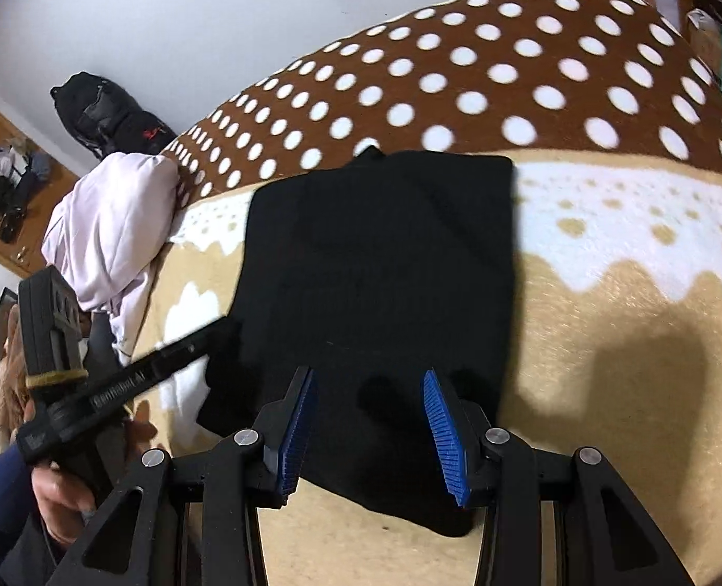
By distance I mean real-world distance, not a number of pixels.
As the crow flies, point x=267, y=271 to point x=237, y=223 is 13 cm.
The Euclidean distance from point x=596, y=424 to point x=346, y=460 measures 13 cm.
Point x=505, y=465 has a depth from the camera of 6 cm.
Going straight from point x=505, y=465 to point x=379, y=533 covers 12 cm.
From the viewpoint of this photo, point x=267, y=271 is 24 cm away.
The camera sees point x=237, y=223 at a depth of 33 cm.
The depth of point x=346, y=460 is 16 cm.
